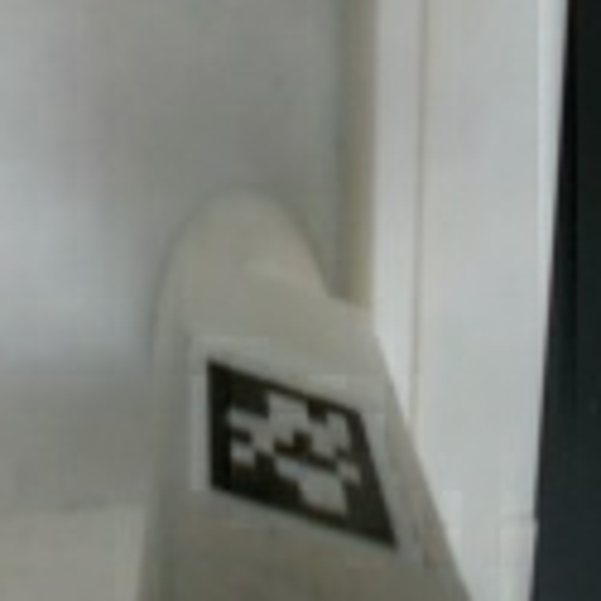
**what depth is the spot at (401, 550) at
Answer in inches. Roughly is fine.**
Estimated at 3 inches.

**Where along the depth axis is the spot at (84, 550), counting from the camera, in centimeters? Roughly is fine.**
About 14 centimeters.

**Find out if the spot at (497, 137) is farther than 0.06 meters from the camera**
Yes.

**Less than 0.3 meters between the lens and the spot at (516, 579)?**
Yes.

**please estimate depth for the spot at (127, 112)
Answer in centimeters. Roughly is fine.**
That's 14 centimeters.

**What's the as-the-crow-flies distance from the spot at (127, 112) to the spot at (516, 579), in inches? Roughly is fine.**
Best guess: 3 inches.

